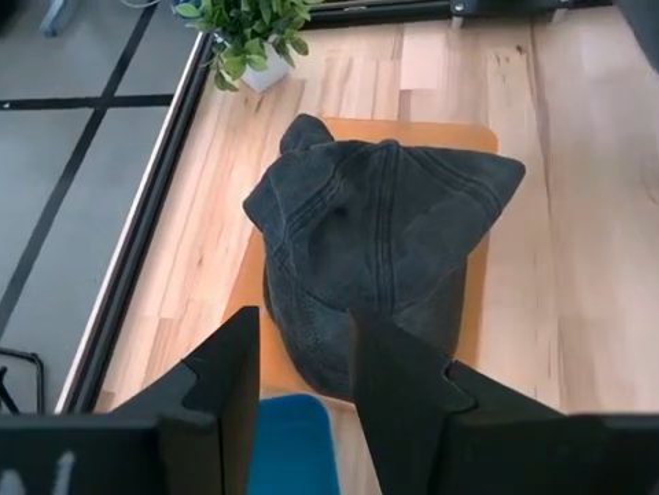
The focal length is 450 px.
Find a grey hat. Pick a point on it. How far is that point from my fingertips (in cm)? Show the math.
Where the fingertips would meet: pixel (305, 330), depth ~ 11.0 cm
Grey hat: pixel (375, 213), depth ~ 31.2 cm
Forward = object depth - fingertip depth = 31.2 - 11.0 = 20.2 cm
Right of the fingertips ~ 6.8 cm
Down from the fingertips ~ -4.6 cm
Distance = sqrt(forward**2 + right**2 + down**2) = sqrt(20.2**2 + 6.8**2 + (-4.6)**2) = 21.8 cm
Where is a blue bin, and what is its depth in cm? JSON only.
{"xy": [293, 468], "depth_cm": 35.1}
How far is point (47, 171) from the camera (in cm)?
192.1
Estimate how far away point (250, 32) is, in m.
0.485
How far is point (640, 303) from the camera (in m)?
0.350
